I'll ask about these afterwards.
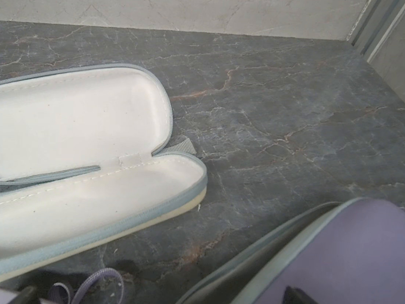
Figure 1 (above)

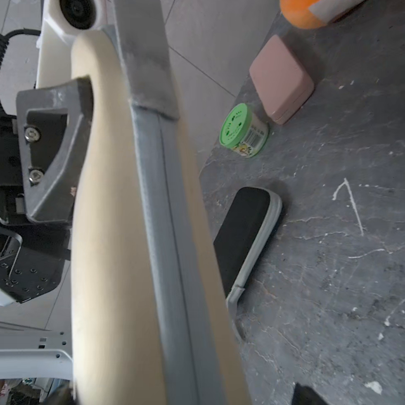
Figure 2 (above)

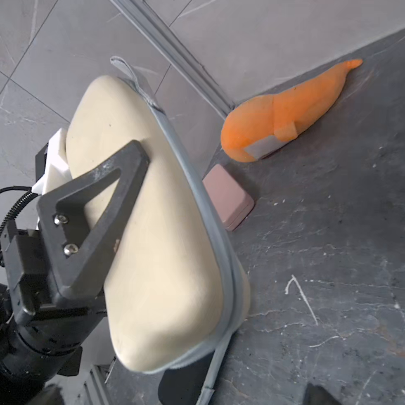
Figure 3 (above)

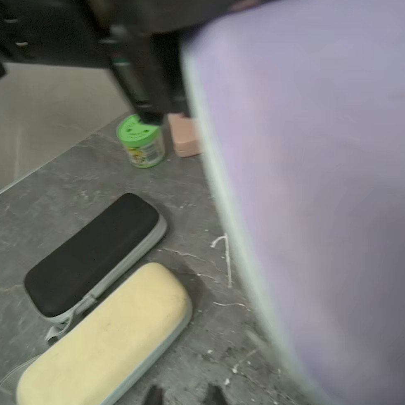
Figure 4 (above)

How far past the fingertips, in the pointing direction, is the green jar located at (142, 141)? 35.6 centimetres from the fingertips.
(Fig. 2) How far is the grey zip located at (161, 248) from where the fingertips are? I'd put it at 5.1 centimetres.
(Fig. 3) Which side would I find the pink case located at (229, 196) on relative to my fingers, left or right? Right!
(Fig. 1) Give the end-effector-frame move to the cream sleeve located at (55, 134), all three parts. Approximately 8.9 centimetres to the left, 1.6 centimetres up and 11.9 centimetres forward.
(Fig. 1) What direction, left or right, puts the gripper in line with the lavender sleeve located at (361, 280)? Right, no doubt.
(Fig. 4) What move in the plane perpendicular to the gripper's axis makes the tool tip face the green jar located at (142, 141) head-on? The move is 6.9 centimetres to the left and 2.7 centimetres up.
